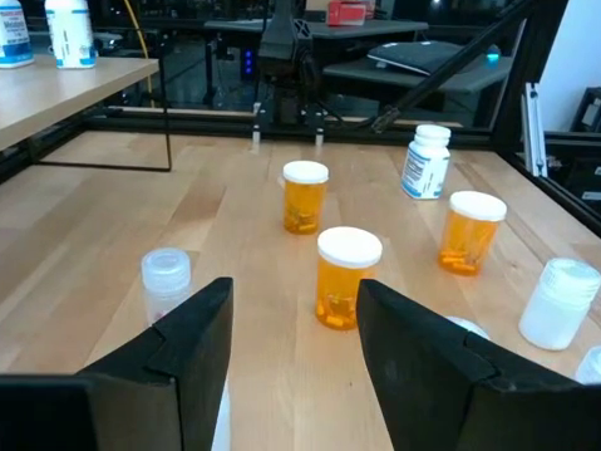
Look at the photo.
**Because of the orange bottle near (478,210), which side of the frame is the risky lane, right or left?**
right

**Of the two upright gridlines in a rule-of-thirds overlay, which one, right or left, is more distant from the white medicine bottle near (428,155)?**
left

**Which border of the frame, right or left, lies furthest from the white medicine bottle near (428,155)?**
left

